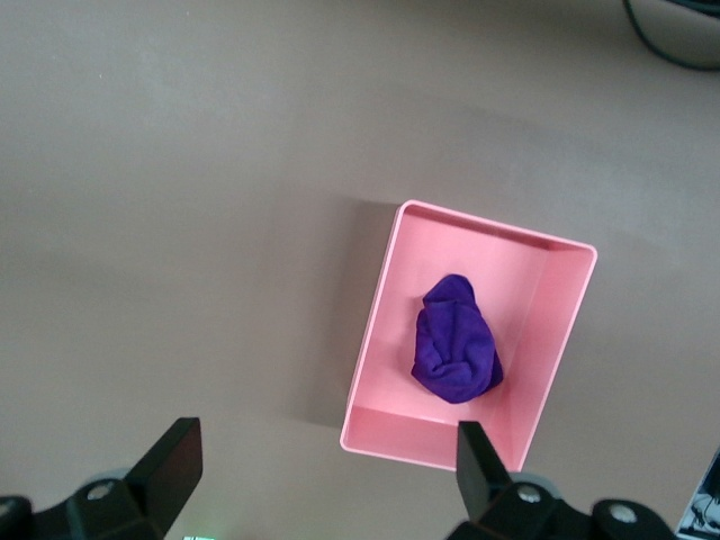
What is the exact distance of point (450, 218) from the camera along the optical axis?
0.593 m

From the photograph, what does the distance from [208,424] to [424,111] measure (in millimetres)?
540

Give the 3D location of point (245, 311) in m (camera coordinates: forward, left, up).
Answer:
(0.610, 0.164, -0.055)

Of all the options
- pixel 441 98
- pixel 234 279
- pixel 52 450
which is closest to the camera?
pixel 441 98

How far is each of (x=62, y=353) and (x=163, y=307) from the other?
163mm

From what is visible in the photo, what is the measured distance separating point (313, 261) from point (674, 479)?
0.677 m

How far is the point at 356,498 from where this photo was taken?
2.232 ft

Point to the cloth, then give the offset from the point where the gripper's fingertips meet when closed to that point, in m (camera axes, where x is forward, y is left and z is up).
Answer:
(455,343), offset (0.420, -0.134, -0.037)

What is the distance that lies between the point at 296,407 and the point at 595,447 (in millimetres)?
472

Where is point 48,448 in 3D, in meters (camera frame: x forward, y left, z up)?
(0.641, 0.466, -0.262)

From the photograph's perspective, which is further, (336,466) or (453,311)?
(336,466)

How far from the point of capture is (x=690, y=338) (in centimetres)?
64.8

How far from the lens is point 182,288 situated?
1.964ft

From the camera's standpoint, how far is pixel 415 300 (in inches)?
24.24

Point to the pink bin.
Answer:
(378,339)

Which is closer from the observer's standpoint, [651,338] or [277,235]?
[277,235]

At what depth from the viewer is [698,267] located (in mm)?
625

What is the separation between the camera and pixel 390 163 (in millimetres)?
578

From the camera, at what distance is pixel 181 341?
2.017 feet
